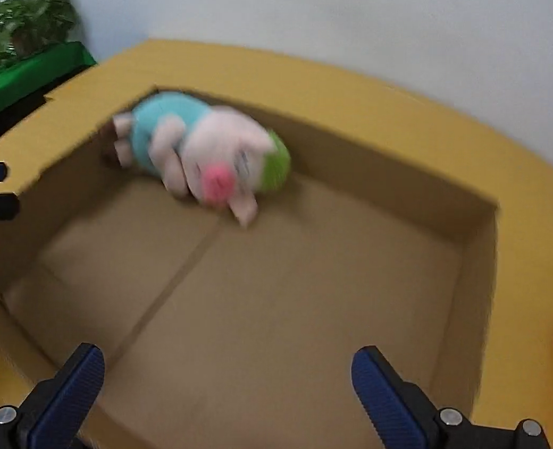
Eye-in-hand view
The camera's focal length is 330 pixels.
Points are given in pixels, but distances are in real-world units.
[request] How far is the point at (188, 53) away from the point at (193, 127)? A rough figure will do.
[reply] I get 0.55 meters.
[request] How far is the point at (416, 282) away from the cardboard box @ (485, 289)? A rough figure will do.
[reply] I get 0.08 meters.
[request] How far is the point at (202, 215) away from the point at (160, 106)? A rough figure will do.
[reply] I get 0.13 meters.
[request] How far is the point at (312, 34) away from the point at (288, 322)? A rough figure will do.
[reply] I get 0.68 meters.
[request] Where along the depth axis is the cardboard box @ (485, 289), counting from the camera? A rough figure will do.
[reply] Maybe 0.24 meters.
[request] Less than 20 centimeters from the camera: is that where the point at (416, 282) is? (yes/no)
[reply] No.
